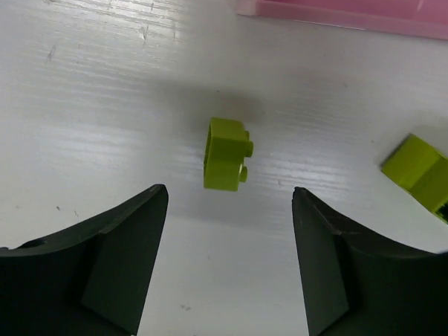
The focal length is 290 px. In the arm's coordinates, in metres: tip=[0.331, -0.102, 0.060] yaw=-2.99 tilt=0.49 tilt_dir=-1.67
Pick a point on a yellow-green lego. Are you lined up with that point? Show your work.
Yellow-green lego: pixel (228, 143)
Going straight down, the gripper lands at: (223, 181)
Gap right in the picture ≈ 0.002 m
Gap up in the picture ≈ 0.023 m
Picture right, in the arm's axes = (cos(yaw), sin(yaw)) = (cos(-2.99), sin(-2.99)) = (-0.989, -0.151)
Picture up, in the arm's axes = (-sin(yaw), cos(yaw)) = (0.151, -0.989)
Move = gap right × picture right + gap up × picture up = 0.002 × (-0.989, -0.151) + 0.023 × (0.151, -0.989) = (0.001, -0.023) m
Goal = tip + move = (0.331, -0.102) + (0.001, -0.023) = (0.332, -0.125) m
Length of the move = √(0.001² + (-0.023)²) = 0.023 m
Lined up (within 0.02 m)? 0.023 ≥ 0.02, so no
